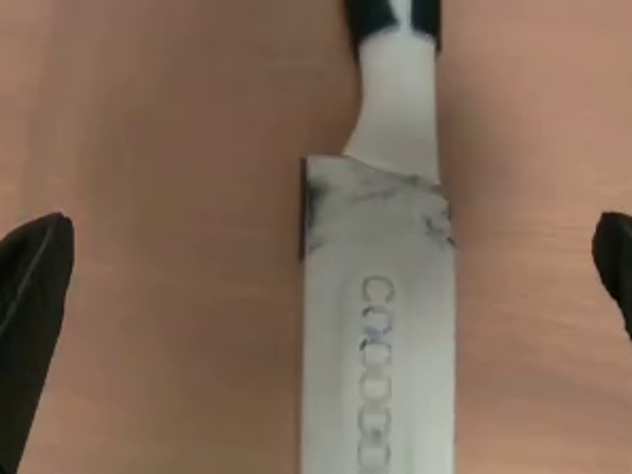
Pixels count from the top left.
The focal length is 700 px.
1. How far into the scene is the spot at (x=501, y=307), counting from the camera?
about 22.1 cm
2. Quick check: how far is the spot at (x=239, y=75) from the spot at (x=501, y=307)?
about 11.7 cm
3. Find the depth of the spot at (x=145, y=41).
about 23.9 cm
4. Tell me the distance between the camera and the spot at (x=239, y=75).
about 23.8 cm
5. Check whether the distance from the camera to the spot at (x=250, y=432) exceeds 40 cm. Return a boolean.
false
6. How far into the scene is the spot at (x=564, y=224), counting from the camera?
about 23.0 cm
